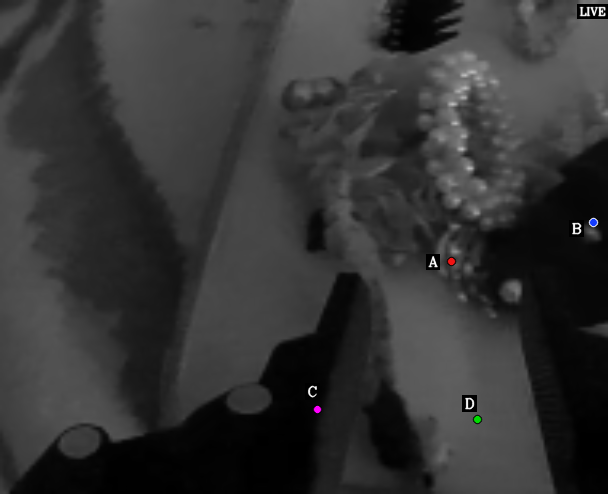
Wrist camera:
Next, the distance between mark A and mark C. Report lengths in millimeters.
106
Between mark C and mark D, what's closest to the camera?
mark C
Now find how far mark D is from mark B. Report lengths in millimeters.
75
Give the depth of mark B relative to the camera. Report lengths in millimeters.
173
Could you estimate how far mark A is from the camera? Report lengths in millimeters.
180
